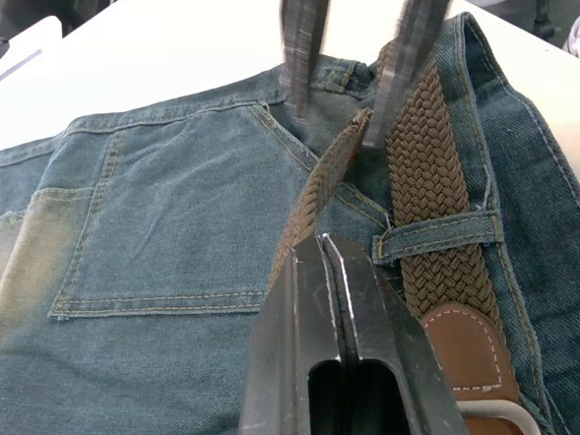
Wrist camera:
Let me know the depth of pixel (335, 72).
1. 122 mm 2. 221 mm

2

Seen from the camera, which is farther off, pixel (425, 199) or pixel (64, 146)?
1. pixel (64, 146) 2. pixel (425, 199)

1

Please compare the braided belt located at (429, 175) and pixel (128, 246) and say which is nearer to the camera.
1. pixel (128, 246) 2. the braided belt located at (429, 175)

2

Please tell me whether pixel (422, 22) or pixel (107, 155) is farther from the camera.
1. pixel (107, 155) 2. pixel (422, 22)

1

